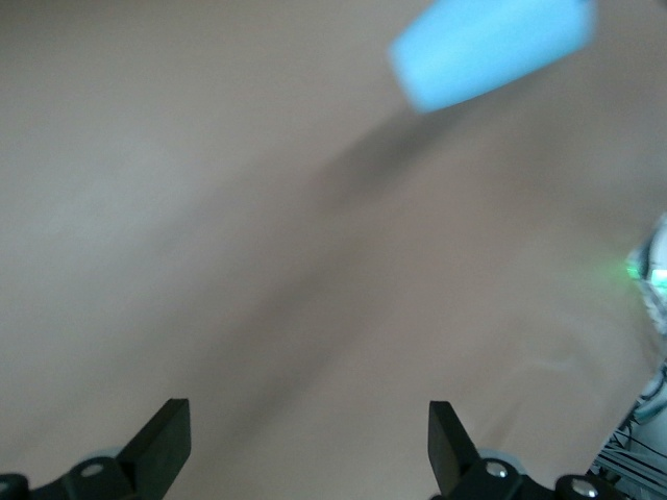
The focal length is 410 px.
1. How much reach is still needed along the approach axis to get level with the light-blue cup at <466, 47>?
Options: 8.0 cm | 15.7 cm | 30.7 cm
15.7 cm
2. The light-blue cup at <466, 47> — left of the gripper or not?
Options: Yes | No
No
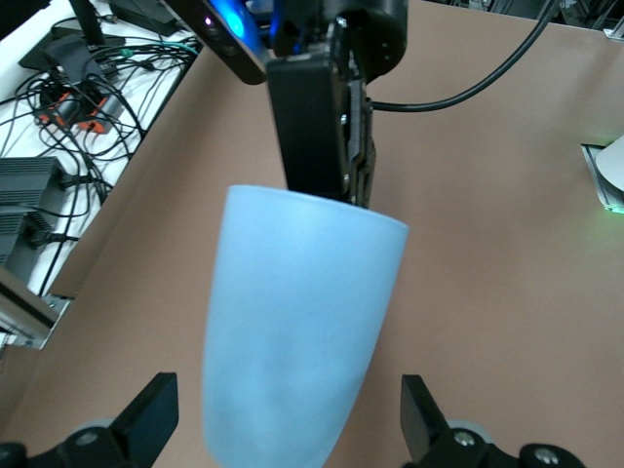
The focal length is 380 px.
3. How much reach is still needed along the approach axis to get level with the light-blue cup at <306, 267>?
1.6 cm
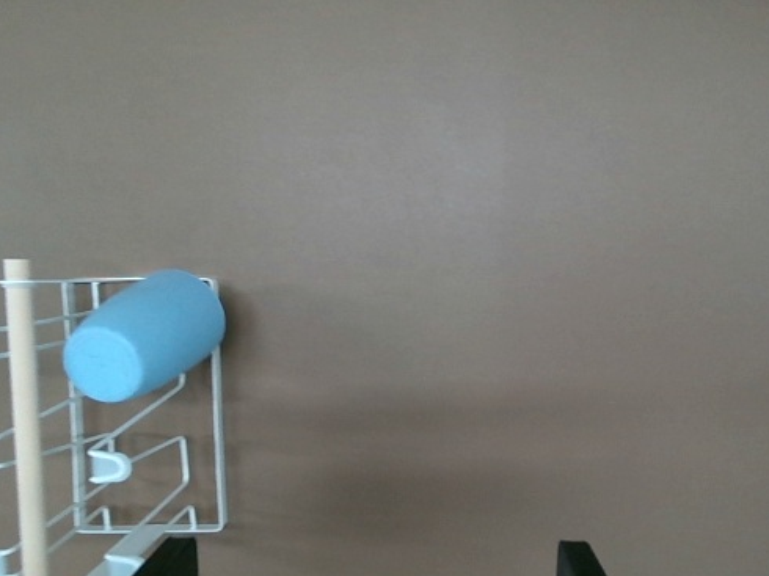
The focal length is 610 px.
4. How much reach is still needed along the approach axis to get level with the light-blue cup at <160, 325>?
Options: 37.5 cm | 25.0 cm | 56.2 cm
25.0 cm
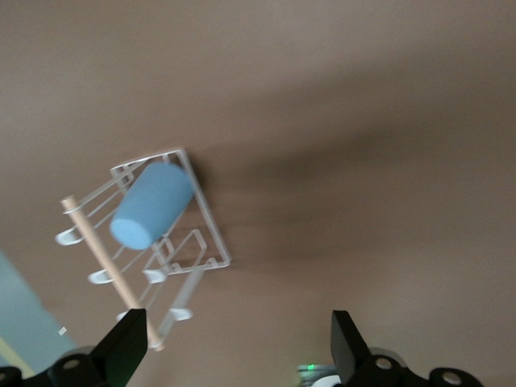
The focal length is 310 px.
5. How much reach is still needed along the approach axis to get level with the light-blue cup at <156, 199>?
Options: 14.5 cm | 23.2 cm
23.2 cm
